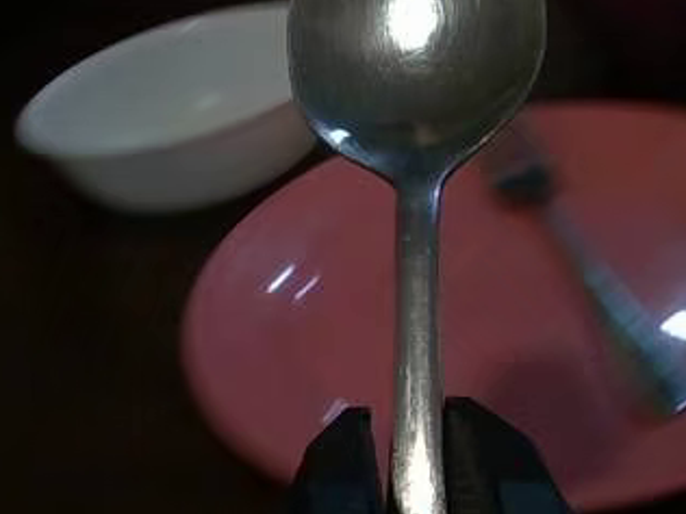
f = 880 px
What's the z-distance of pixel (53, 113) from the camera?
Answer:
around 0.400 m
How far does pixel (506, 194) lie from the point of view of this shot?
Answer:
around 0.322 m
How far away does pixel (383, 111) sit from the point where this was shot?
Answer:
around 0.134 m
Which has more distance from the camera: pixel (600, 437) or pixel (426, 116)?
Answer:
pixel (600, 437)
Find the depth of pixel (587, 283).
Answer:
around 0.274 m
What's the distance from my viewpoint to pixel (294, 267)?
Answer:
around 0.304 m
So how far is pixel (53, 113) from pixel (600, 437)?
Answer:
around 0.287 m
